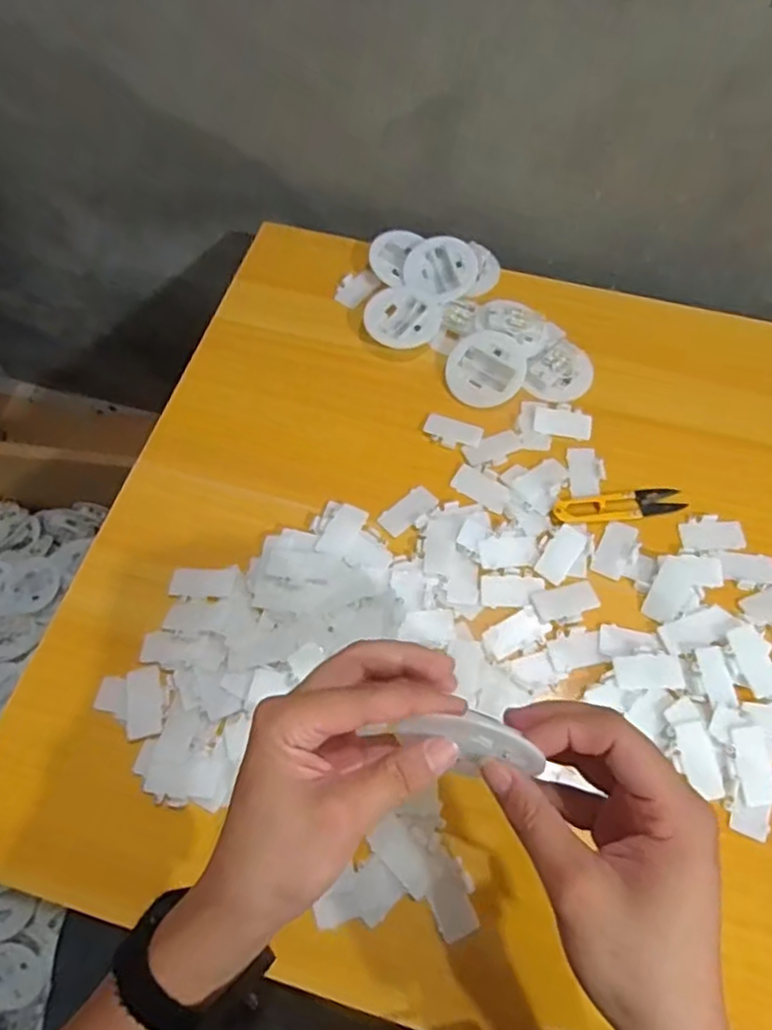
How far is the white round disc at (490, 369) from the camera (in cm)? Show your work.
Edge pixels: (444, 368), (527, 368)
Physical size: about 7.2 cm
Size in the image = 527 - 444 = 83 px
Focal length: about 640 px
Distance from the camera = focal length * physical size / size in the image = 640 * 7.2 / 83 = 55.5 cm
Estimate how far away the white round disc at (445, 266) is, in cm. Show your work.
Edge pixels: (402, 270), (478, 270)
Physical size: about 7.0 cm
Size in the image = 478 - 402 = 76 px
Distance from the camera = focal length * physical size / size in the image = 640 * 7.0 / 76 = 58.9 cm
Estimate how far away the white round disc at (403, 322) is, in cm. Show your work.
Edge pixels: (362, 318), (442, 318)
Physical size: about 7.2 cm
Size in the image = 442 - 362 = 80 px
Distance from the camera = focal length * physical size / size in the image = 640 * 7.2 / 80 = 57.6 cm
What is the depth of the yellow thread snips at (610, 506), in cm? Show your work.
Edge pixels: (551, 517), (685, 502)
Physical size: about 10.6 cm
Size in the image = sqrt((685 - 551)^2 + (517 - 502)^2) = 135 px
Distance from the camera = focal length * physical size / size in the image = 640 * 10.6 / 135 = 50.3 cm
